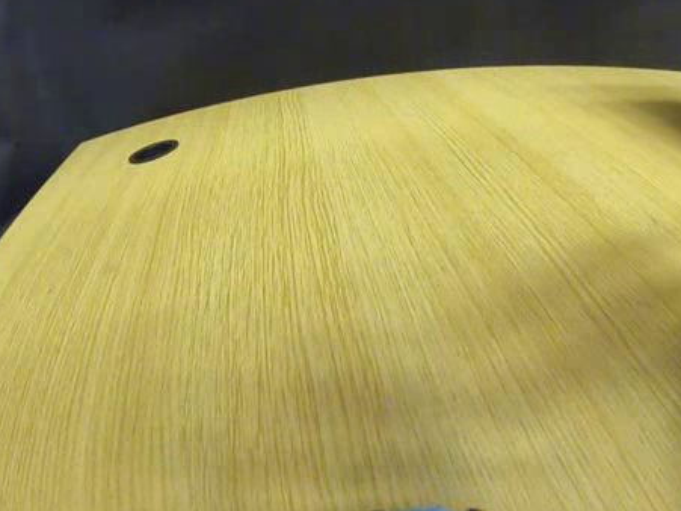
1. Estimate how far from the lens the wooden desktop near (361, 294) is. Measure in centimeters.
23.9
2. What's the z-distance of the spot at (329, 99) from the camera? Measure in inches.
20.7
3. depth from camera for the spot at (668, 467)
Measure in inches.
5.1
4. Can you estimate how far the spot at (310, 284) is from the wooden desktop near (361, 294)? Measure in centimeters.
3.0
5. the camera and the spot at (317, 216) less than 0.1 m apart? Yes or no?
no
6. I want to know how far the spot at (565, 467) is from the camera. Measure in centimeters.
14.1
